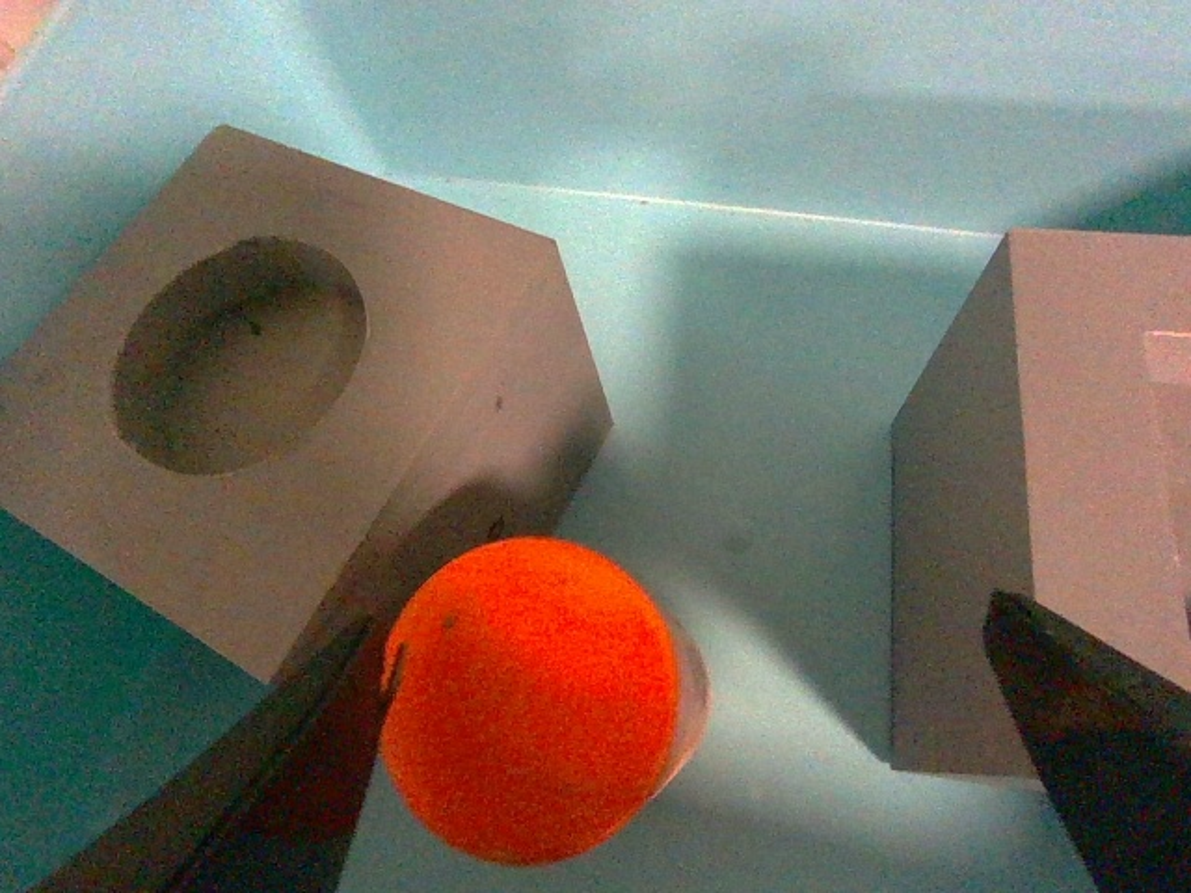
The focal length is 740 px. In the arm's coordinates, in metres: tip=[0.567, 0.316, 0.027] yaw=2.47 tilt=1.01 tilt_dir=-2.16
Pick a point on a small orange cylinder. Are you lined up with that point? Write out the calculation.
Small orange cylinder: pixel (536, 693)
Going straight down, the gripper lands at: (659, 643)
Gap right in the image ≈ -0.019 m
Gap up in the image ≈ -0.007 m
Image right, in the arm's axes = (cos(yaw), sin(yaw)) = (cos(2.47), sin(2.47)) = (-0.783, 0.622)
Image up, in the arm's axes = (-sin(yaw), cos(yaw)) = (-0.622, -0.783)
Move = gap right × image right + gap up × image up = -0.019 × (-0.783, 0.622) + (-0.007) × (-0.622, -0.783) = (0.019, -0.006) m
Target = tip + move = (0.567, 0.316) + (0.019, -0.006) = (0.586, 0.310) m
Distance to move = √(0.019² + (-0.006)²) = 0.01992 m
Lined up (within 0.02 m)? 0.01992 < 0.02, so yes
